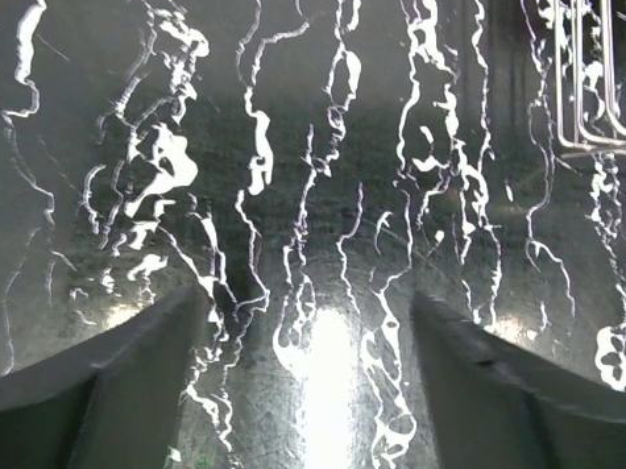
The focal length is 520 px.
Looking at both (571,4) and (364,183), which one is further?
(571,4)

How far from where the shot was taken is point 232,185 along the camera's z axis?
1.028ft

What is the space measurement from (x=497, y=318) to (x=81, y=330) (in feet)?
0.840

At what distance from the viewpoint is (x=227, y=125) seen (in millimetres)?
317

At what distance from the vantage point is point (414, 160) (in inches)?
13.26

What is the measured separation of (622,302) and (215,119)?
0.301 meters

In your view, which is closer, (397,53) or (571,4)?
(397,53)

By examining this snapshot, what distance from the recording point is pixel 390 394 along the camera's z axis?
1.038 ft

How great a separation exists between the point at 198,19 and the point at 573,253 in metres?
0.292

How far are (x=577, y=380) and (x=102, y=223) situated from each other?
10.66 inches

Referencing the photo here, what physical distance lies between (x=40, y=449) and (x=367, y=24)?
1.089 ft

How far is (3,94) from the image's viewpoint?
29.5cm

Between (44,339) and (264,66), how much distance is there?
20.8 centimetres

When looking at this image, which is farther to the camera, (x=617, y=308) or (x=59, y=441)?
(x=617, y=308)

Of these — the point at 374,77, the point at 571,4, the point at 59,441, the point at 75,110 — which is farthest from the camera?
the point at 571,4

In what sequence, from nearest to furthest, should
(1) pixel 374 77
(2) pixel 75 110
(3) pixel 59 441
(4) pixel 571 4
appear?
1. (3) pixel 59 441
2. (2) pixel 75 110
3. (1) pixel 374 77
4. (4) pixel 571 4

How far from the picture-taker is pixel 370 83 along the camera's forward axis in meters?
0.337

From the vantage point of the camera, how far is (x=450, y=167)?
1.118 feet

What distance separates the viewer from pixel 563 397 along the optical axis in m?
0.074

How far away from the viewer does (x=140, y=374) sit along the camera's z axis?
0.099 meters

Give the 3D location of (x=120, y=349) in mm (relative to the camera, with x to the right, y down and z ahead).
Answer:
(-36, 21, 95)

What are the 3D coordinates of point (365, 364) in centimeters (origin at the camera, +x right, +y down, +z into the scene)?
(3.2, 8.0, 31.6)

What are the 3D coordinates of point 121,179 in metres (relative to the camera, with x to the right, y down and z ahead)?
(-0.112, -0.032, 0.302)
